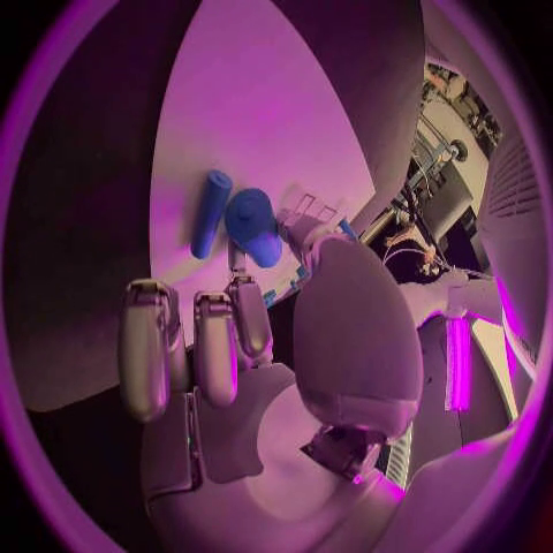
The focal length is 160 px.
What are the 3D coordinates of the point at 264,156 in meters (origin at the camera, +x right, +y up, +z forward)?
(-0.005, 0.062, 0.089)

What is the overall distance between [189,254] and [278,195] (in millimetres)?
83

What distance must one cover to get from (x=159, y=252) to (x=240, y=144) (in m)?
0.079

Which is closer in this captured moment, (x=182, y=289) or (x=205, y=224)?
(x=205, y=224)

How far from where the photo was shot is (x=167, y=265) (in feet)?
0.345

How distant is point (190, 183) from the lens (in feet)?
0.242

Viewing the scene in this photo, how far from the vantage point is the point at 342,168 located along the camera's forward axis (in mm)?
147

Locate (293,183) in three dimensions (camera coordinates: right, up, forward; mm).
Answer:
(18, 64, 125)

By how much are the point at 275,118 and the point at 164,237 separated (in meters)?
0.091

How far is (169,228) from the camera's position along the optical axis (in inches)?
3.33

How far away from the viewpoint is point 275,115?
70mm

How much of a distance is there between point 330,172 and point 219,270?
142 millimetres

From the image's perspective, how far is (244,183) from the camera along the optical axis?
0.098 metres

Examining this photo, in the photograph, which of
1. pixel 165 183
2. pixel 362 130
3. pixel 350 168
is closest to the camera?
pixel 165 183

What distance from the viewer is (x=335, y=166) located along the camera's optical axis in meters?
0.137

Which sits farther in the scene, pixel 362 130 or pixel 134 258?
pixel 362 130

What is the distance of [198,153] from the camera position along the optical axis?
0.210ft

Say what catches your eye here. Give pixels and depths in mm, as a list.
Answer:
- blue cylinder [211,212]: 79 mm
